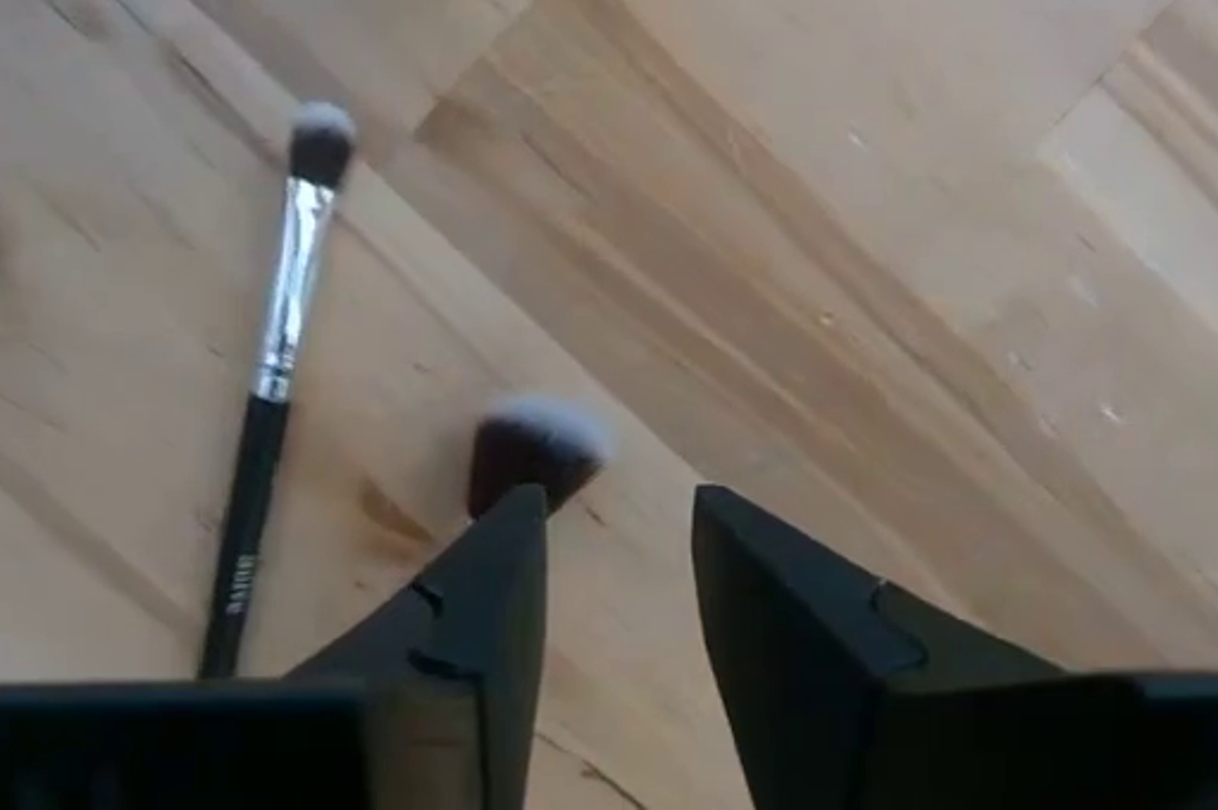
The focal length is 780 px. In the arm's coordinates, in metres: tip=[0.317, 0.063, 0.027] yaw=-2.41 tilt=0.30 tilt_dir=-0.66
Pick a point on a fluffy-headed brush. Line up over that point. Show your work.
Fluffy-headed brush: pixel (542, 449)
Where the gripper would land: (622, 466)
Error right in the image ≈ -0.016 m
Error up in the image ≈ 0.003 m
Image right, in the arm's axes = (cos(yaw), sin(yaw)) = (cos(-2.41), sin(-2.41)) = (-0.744, -0.668)
Image up, in the arm's axes = (-sin(yaw), cos(yaw)) = (0.668, -0.744)
Move = error right * image right + error up * image up = -0.016 * (-0.744, -0.668) + 0.003 * (0.668, -0.744) = (0.014, 0.008) m
Goal = tip + move = (0.317, 0.063) + (0.014, 0.008) = (0.331, 0.071) m
Distance to move = sqrt(0.014^2 + 0.008^2) = 0.016 m
Lined up before moving (within 0.02 m)? 0.016 < 0.02, so yes
